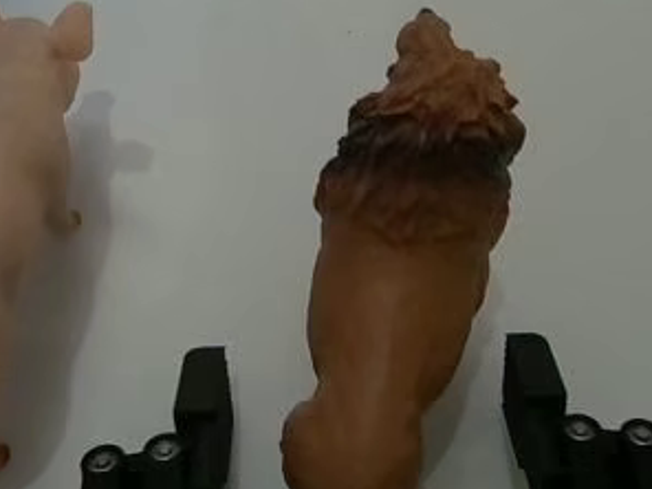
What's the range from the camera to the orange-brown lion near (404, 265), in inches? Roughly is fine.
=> Roughly 6 in.
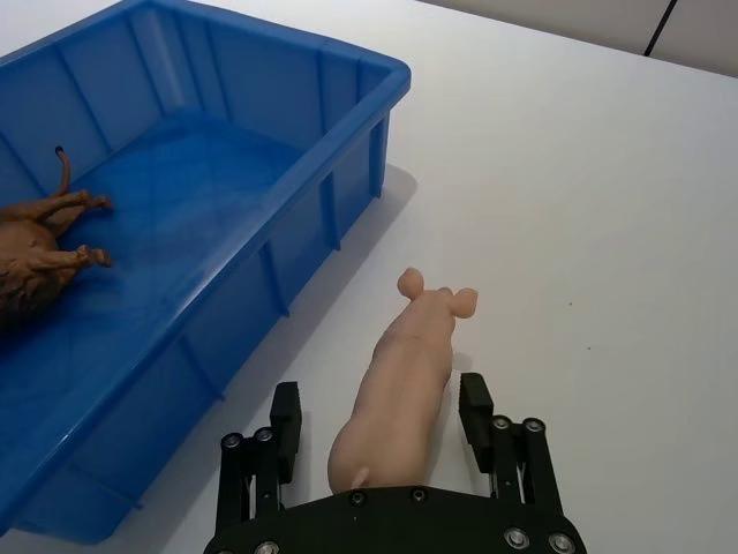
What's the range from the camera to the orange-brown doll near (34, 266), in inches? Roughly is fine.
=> Roughly 7 in.
